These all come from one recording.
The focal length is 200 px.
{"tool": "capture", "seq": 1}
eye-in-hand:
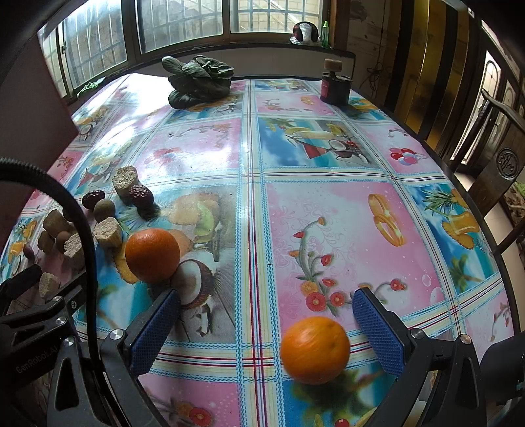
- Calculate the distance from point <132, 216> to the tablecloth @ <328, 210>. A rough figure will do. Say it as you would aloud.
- Sixteen centimetres.
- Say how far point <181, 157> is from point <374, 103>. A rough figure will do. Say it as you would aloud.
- Forty centimetres.
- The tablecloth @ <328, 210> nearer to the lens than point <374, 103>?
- Yes.
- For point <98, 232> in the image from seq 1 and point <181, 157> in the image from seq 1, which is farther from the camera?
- Point <181, 157> in the image from seq 1.
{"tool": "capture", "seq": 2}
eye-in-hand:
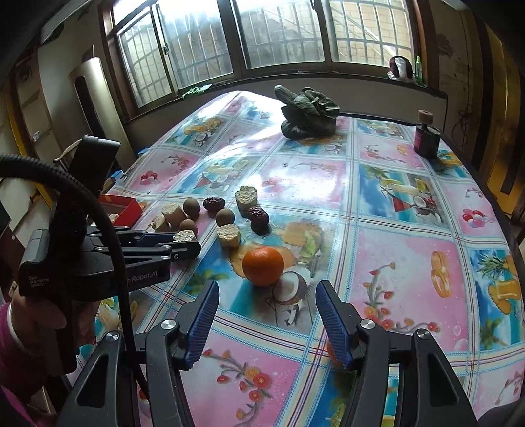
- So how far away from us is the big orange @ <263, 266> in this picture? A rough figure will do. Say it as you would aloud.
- Sixteen centimetres.
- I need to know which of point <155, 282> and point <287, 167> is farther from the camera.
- Point <287, 167>.
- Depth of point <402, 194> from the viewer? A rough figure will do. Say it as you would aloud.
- Twenty-two centimetres.
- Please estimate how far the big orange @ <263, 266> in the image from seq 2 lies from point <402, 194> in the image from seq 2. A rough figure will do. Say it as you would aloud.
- Twenty-one centimetres.
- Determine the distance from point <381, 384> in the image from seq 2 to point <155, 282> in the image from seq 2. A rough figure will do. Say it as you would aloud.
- Fourteen centimetres.
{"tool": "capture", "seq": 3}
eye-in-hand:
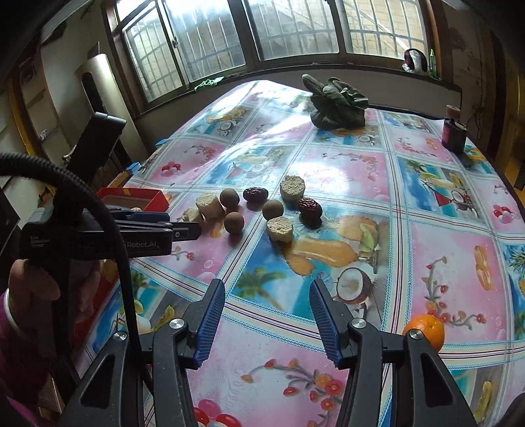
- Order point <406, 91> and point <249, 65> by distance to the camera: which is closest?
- Point <406, 91>.
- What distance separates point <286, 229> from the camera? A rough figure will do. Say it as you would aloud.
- Nineteen centimetres.
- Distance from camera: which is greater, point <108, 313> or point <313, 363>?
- Point <108, 313>.
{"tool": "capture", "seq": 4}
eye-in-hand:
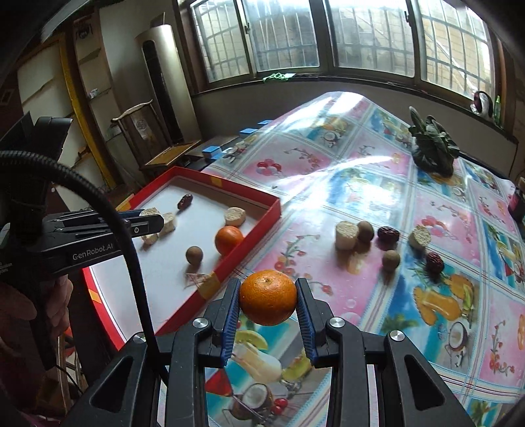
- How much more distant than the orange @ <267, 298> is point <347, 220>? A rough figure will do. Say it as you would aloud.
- Fifteen centimetres.
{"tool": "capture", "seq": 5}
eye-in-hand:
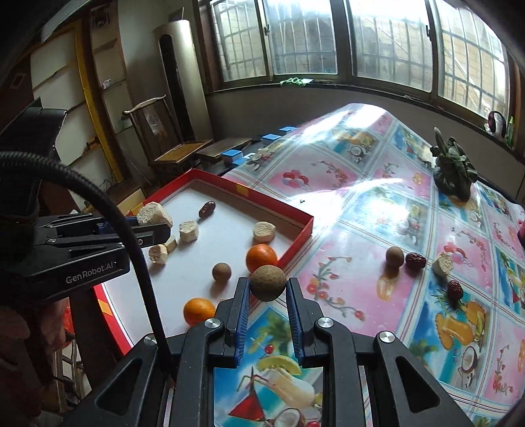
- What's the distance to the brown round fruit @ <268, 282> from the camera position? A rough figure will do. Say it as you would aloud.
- Eleven centimetres.
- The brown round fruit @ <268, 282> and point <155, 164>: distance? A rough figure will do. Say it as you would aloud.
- One hundred sixty-six centimetres.
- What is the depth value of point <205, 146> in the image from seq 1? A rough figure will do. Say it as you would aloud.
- Twenty-one centimetres.
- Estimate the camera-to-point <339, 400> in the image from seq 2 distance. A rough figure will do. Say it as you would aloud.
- Ten centimetres.
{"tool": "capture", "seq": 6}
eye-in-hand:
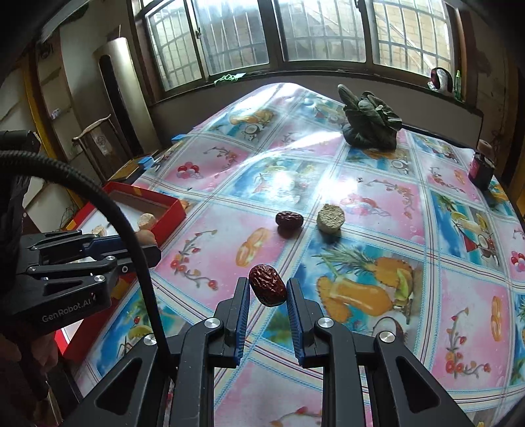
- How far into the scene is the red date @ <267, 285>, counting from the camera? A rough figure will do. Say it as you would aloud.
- Eleven centimetres.
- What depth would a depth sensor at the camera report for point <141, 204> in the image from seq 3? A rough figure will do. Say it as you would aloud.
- Thirty centimetres.
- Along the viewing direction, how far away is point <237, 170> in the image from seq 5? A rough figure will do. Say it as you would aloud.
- Thirty-eight centimetres.
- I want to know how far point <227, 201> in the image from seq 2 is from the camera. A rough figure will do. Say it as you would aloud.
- Twenty-seven centimetres.
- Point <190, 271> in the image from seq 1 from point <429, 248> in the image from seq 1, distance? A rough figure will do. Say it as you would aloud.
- Nineteen centimetres.
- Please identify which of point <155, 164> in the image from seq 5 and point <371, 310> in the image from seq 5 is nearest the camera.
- Point <371, 310> in the image from seq 5.
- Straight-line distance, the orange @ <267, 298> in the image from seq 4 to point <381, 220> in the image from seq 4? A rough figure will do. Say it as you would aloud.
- Twenty-one centimetres.
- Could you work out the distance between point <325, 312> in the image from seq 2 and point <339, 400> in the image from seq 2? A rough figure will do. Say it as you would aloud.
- Eight centimetres.
